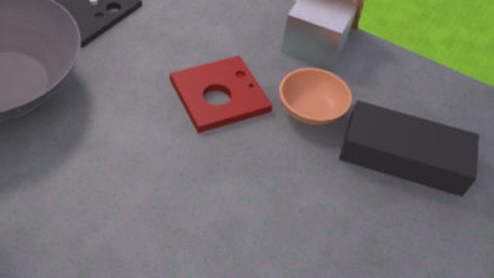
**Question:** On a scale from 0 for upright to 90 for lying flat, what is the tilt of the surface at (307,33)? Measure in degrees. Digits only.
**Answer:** 0

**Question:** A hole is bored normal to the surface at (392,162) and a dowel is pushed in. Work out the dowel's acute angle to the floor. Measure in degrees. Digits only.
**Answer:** 0

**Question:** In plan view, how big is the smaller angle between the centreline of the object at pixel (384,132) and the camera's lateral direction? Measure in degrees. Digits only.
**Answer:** 17

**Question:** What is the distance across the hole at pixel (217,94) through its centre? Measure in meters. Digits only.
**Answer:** 0.03

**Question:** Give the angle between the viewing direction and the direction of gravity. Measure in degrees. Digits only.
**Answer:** 40

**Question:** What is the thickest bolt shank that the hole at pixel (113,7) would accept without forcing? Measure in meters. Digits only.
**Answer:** 0.02

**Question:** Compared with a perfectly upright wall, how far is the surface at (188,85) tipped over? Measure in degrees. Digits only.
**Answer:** 90

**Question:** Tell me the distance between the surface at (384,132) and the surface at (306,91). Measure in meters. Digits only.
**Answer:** 0.12

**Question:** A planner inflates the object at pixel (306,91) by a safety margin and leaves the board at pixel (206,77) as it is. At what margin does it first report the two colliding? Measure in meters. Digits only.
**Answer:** 0.01

